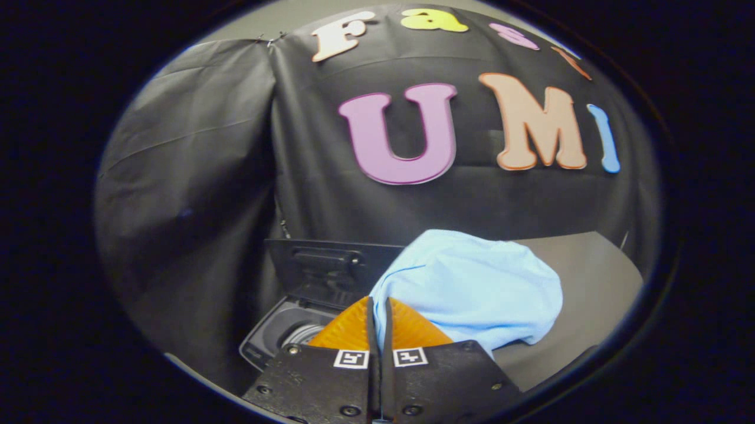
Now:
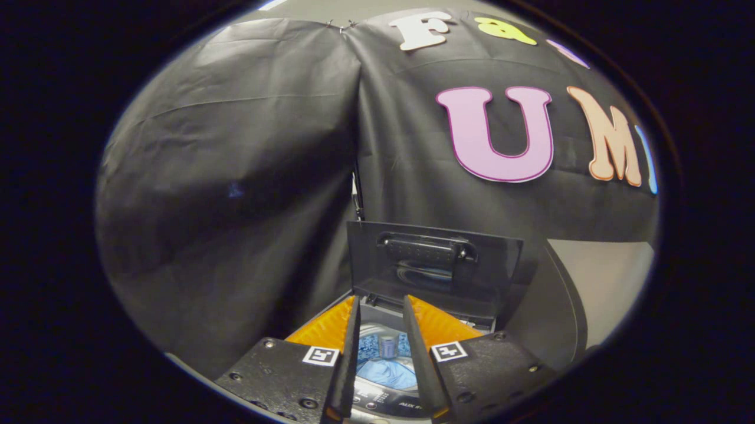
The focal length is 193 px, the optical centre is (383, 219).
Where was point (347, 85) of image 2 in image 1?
[259, 108]
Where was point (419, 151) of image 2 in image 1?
[325, 164]
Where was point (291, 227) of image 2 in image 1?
[227, 250]
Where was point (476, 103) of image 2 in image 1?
[375, 110]
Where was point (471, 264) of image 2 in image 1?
[365, 269]
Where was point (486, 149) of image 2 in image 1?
[386, 154]
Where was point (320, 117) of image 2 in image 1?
[234, 146]
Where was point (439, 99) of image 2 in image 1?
[340, 110]
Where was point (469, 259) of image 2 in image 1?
[363, 266]
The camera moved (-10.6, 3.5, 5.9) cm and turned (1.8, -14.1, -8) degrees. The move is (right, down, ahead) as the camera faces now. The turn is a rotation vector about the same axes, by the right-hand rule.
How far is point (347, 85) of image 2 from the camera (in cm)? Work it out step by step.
Match in image 1: (259, 108)
Lens distortion: too large to triangulate
Depth by eye ≈ 45.6 cm
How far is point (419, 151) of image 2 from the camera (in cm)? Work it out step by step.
Match in image 1: (325, 164)
Lens distortion: too large to triangulate
Depth by eye ≈ 49.5 cm
